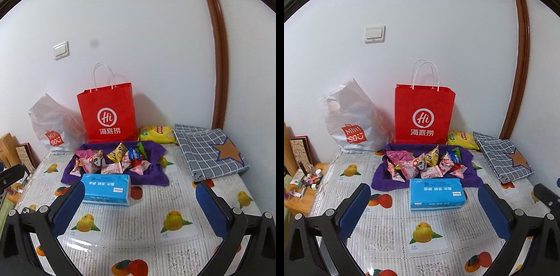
Q: How far is the point at (446,52) from the whole bench at pixel (388,229)?
A: Straight line: 70.3 cm.
Q: How far is the point at (434,244) from the blue tissue pack at pixel (436,196)?
A: Straight line: 13.2 cm.
Q: How far is the red bag at pixel (424,114) from the point at (467,133)?
A: Straight line: 34.4 cm.
Q: How far is the snacks at pixel (422,164) from the purple cloth at pixel (382,180)?
A: Straight line: 13.9 cm.
Q: How far is the point at (490,201) from the point at (468,217)?
A: Straight line: 31.4 cm.
Q: How far is the point at (502,114) from the point at (509,175)?
A: Straight line: 42.5 cm.
